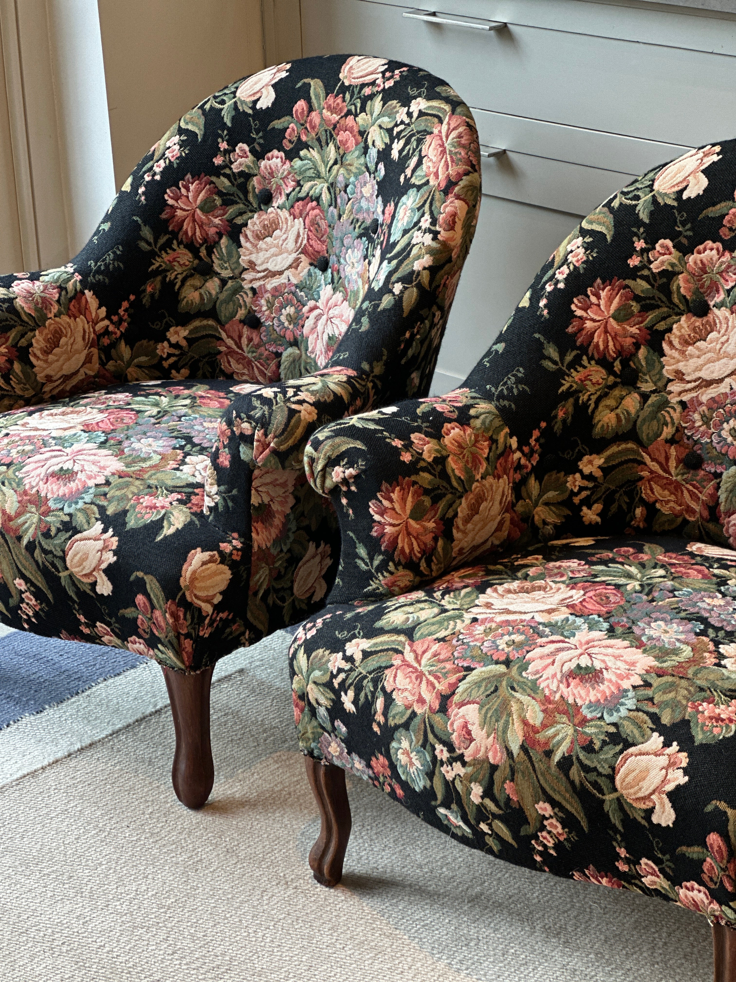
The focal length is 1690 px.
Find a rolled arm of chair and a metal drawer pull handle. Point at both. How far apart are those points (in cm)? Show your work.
Rolled arm of chair: at (418, 490), depth ≈ 204.3 cm
Metal drawer pull handle: at (452, 20), depth ≈ 275.6 cm
Difference in the image plane ≈ 77.1 cm
Depth difference = 275.6 − 204.3 = 71.3 cm
Total distance = √(difference in the image plane² + depth difference²) = √(77.1² + 71.3²) = 105.0 cm
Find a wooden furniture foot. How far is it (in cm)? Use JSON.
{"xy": [191, 734], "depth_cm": 226.0}
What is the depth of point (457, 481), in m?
2.077
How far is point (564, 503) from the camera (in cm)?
219.9
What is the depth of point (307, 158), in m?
2.523
